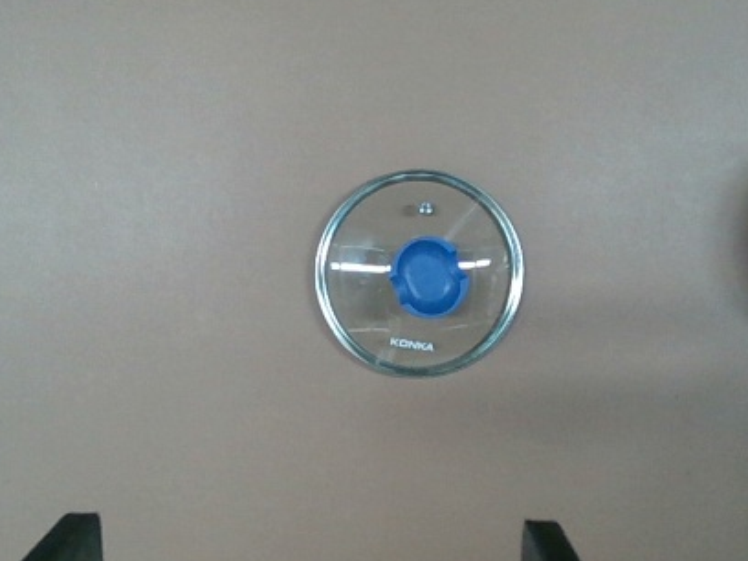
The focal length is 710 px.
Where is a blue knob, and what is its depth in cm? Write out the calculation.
Position in the image: (431, 285)
Edges: (414, 241), (443, 316)
Size in the image = sqrt((443 - 414)**2 + (316 - 241)**2) = 80 px
Real size ~ 6.2 cm
Depth = focal length * real size / size in the image = 710 * 6.2 / 80 = 55.0 cm
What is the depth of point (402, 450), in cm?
60.2
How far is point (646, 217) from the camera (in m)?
0.604
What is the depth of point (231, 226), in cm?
58.4
